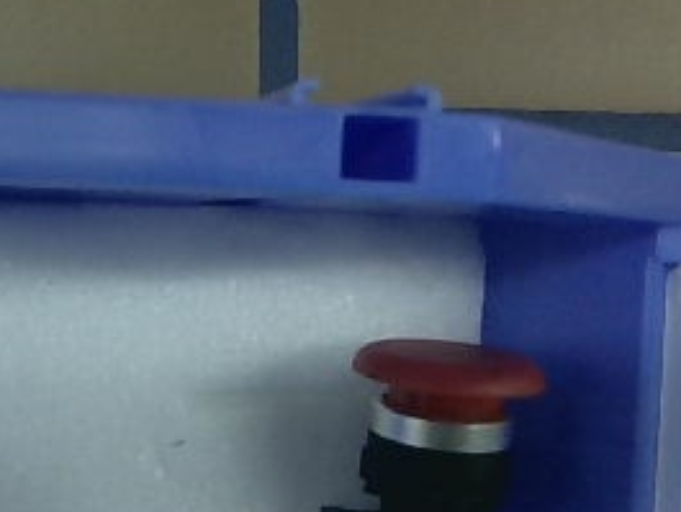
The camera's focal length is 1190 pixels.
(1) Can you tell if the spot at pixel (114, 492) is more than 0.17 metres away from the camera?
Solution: Yes
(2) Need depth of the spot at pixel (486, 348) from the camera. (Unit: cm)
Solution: 26.4
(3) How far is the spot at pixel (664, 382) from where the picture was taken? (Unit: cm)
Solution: 23.9
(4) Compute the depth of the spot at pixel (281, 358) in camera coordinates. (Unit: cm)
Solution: 26.6
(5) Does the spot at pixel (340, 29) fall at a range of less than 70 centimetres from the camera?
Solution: Yes
